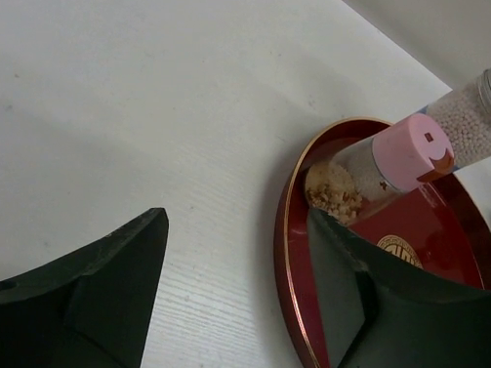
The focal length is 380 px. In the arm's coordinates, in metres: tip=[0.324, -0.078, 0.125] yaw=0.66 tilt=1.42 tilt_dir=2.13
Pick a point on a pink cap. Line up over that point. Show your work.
Pink cap: pixel (412, 151)
Going straight down, the gripper lands at: (139, 277)
Offset right in the image ≈ 0.131 m
Offset up in the image ≈ 0.074 m
Image right, in the arm's axes = (cos(yaw), sin(yaw)) = (cos(0.66), sin(0.66)) = (0.790, 0.613)
Image up, in the arm's axes = (-sin(yaw), cos(yaw)) = (-0.613, 0.790)
Move = offset right × image right + offset up × image up = 0.131 × (0.790, 0.613) + 0.074 × (-0.613, 0.790) = (0.058, 0.139) m
Goal = tip + move = (0.324, -0.078) + (0.058, 0.139) = (0.382, 0.061) m
Distance to move = √(0.058² + 0.139²) = 0.151 m
Lined up before moving (within 0.02 m)? 0.151 ≥ 0.02, so no
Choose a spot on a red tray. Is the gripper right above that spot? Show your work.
Red tray: pixel (435, 227)
Going straight down, the gripper lands at: (139, 277)
Offset right in the image ≈ 0.313 m
Offset up in the image ≈ 0.092 m
Image right, in the arm's axes = (cos(yaw), sin(yaw)) = (cos(0.66), sin(0.66)) = (0.790, 0.613)
Image up, in the arm's axes = (-sin(yaw), cos(yaw)) = (-0.613, 0.790)
Move = offset right × image right + offset up × image up = 0.313 × (0.790, 0.613) + 0.092 × (-0.613, 0.790) = (0.191, 0.265) m
Goal = tip + move = (0.324, -0.078) + (0.191, 0.265) = (0.515, 0.187) m
Distance to move = √(0.191² + 0.265²) = 0.327 m
Lined up (within 0.02 m)? 0.327 ≥ 0.02, so no
